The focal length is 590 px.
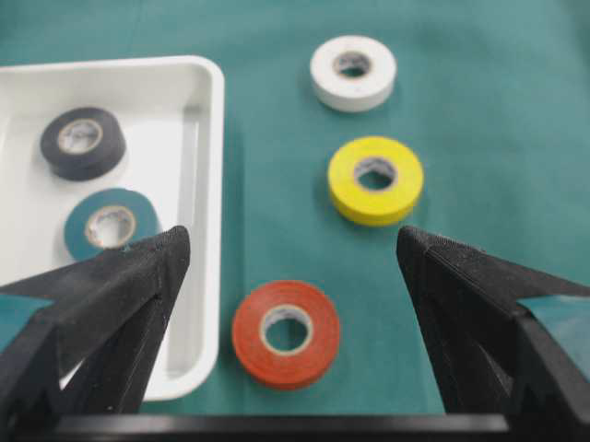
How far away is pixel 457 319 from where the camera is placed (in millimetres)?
121

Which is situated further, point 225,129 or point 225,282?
point 225,129

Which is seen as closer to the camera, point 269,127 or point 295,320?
point 295,320

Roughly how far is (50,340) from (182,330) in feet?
1.118

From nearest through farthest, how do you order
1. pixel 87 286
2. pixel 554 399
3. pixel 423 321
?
pixel 554 399, pixel 87 286, pixel 423 321

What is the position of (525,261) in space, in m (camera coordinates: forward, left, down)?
(0.444, -0.181, 0.033)

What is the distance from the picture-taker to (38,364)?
89mm

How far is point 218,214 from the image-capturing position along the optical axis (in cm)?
43.0

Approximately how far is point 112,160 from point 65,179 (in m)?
0.042

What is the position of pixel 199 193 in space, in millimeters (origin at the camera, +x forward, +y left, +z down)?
(478, 71, -19)

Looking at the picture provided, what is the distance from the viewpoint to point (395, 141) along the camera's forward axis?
0.506 meters

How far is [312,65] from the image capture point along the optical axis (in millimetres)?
530

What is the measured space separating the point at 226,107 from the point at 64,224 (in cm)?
17.7

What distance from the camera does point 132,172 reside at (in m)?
0.496

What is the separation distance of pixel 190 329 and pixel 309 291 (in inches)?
3.56

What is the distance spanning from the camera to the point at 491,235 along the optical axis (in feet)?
1.498

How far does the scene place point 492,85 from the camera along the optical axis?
0.535 meters

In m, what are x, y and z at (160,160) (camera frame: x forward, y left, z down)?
(0.502, 0.108, -0.048)

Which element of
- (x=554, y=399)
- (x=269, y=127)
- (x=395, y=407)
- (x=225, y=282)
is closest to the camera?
(x=554, y=399)

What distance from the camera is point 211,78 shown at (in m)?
0.494

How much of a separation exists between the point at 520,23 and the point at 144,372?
0.560m

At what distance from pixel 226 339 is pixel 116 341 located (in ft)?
0.951

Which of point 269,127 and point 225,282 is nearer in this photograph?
point 225,282
